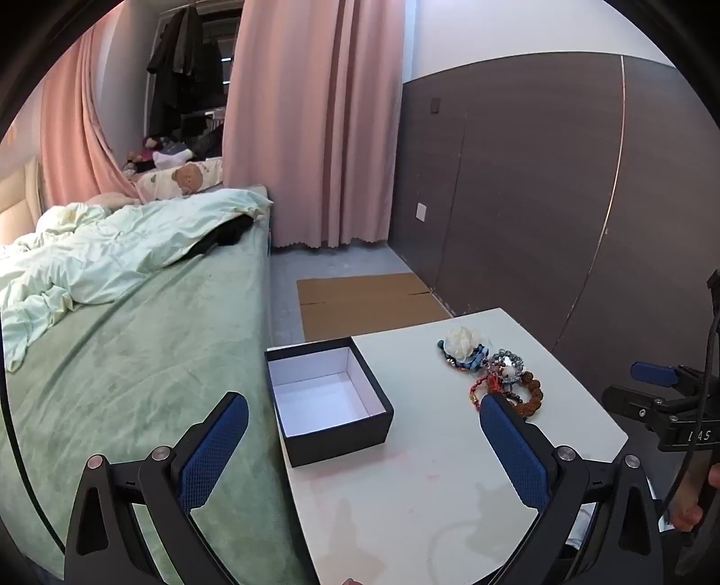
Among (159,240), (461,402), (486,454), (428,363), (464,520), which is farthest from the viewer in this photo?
(159,240)

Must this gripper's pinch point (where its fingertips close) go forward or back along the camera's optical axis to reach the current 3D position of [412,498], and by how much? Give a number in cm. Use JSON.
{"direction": "forward", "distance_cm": 8.6}

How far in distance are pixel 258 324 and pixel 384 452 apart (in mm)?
291

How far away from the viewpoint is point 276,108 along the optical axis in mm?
1144

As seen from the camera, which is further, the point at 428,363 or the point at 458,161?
the point at 458,161

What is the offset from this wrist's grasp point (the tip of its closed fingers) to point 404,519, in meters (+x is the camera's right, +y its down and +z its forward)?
(0.039, 0.152, 0.067)

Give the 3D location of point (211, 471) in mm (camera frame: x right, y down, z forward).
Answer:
(-48, 51, 69)

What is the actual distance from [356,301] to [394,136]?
1060mm

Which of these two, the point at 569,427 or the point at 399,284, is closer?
the point at 569,427

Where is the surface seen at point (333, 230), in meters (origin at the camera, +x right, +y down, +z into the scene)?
(-0.177, -0.505, 1.649)

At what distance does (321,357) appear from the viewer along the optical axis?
1.041 ft

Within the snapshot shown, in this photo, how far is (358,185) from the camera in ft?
5.102

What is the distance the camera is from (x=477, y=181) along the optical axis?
3.125 feet

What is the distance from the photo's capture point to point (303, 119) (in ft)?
4.083

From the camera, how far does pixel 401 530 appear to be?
0.189 metres

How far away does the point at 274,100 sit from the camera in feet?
3.648

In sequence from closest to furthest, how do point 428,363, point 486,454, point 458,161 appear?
point 486,454, point 428,363, point 458,161

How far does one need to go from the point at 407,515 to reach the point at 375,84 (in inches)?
71.51

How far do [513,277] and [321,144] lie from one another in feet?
3.946

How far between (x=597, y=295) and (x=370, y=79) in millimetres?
1552

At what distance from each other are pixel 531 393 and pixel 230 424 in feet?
1.215

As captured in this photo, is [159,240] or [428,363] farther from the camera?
[159,240]

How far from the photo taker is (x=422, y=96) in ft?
3.804

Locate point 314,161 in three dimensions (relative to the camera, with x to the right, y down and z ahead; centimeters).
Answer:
(-26.5, -85.1, 137.6)

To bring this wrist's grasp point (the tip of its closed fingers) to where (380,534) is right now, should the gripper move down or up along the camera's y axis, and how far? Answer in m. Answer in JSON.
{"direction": "down", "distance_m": 0.159}

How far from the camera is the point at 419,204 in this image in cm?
141.8

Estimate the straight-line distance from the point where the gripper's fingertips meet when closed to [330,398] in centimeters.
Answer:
19.7
